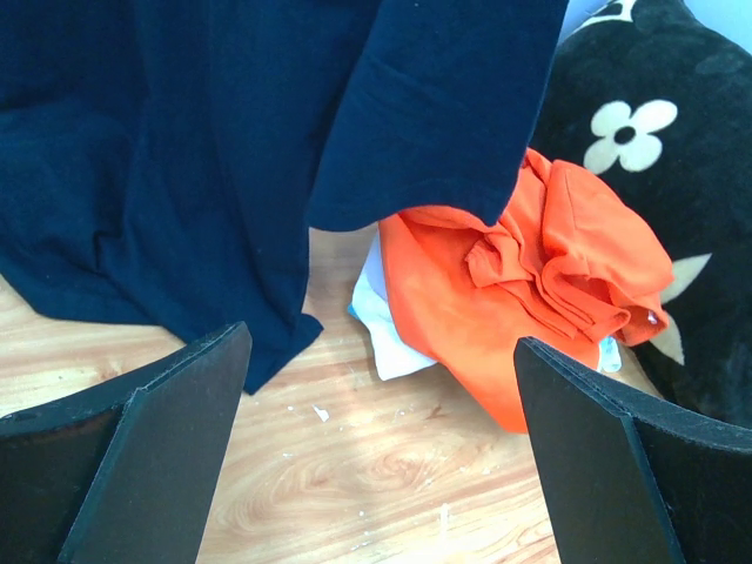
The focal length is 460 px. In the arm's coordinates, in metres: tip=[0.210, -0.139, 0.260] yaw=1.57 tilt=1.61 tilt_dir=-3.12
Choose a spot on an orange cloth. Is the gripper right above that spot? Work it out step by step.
Orange cloth: at (570, 270)
Going straight down, the gripper lands at: (242, 533)
Gap right in the picture ≈ 0.201 m
Gap up in the picture ≈ 0.185 m
Picture right, in the arm's axes = (cos(yaw), sin(yaw)) = (cos(1.57), sin(1.57)) = (0.001, 1.000)
Picture up, in the arm's axes = (-sin(yaw), cos(yaw)) = (-1.000, 0.001)
Move = gap right * picture right + gap up * picture up = 0.201 * (0.001, 1.000) + 0.185 * (-1.000, 0.001) = (-0.185, 0.201) m
New position = tip + move = (0.210, -0.139) + (-0.185, 0.201) = (0.025, 0.062) m
Length of the move = sqrt((-0.185)^2 + 0.201^2) = 0.273 m
Lined up (within 0.02 m)? 0.273 >= 0.02, so no
